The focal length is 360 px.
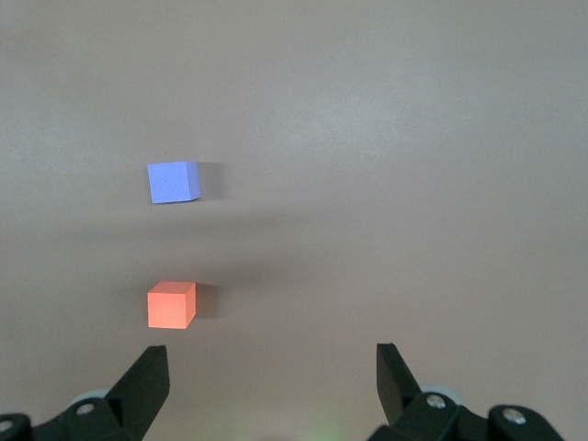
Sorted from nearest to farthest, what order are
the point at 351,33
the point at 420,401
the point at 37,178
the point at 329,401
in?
1. the point at 420,401
2. the point at 351,33
3. the point at 37,178
4. the point at 329,401

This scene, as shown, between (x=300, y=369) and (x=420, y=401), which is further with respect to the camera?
(x=300, y=369)

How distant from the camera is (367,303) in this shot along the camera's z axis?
0.63m

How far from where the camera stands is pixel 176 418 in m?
0.67

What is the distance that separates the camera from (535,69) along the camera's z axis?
56.3cm

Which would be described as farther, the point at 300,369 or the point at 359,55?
the point at 300,369

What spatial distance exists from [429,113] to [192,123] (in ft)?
1.27

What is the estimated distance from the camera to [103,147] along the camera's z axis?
0.59 meters

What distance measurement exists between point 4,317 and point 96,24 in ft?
1.76

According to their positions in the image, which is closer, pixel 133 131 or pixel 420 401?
pixel 420 401

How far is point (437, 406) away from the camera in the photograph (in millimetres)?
101

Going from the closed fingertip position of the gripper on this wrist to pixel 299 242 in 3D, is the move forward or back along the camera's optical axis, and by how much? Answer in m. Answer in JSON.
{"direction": "forward", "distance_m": 0.449}

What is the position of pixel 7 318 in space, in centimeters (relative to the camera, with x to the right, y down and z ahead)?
(-52.3, 17.5, 63.9)

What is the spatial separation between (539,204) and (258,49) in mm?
535

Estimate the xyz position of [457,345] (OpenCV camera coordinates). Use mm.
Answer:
(293, 226, 643)

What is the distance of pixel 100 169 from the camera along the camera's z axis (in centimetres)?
59.5

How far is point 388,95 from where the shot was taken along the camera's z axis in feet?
1.88

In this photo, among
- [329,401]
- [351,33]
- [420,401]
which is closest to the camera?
[420,401]

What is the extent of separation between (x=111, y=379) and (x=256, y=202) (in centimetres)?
43.3

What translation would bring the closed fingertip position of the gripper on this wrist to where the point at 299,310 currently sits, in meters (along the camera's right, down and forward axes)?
(0.017, 0.099, 0.470)

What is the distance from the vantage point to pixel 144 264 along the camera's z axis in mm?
621

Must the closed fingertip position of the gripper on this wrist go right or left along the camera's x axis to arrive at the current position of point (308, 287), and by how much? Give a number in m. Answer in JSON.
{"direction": "right", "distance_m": 0.032}

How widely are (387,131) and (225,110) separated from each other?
266 mm

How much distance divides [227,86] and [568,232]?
0.63 m

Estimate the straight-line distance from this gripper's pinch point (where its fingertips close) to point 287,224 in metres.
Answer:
0.45

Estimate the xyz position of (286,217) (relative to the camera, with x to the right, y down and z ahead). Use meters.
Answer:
(-0.017, -0.008, 0.606)

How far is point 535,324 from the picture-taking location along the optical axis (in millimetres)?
635
